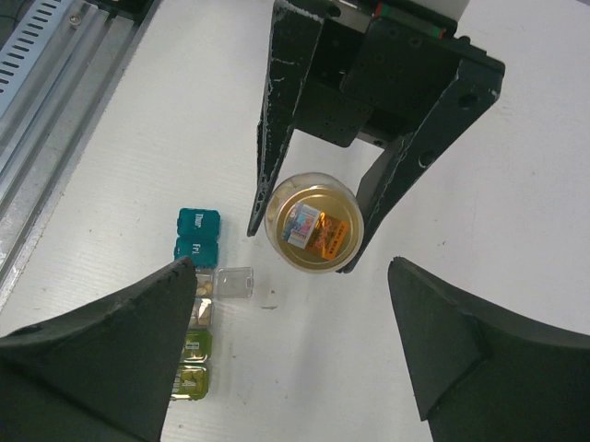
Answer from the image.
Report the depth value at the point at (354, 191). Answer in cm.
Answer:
41
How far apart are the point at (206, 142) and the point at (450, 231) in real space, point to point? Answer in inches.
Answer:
12
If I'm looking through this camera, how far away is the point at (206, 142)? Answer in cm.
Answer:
40
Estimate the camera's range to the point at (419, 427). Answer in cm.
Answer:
35
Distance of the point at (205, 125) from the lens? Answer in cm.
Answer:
40
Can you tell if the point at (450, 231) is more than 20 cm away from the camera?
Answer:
yes
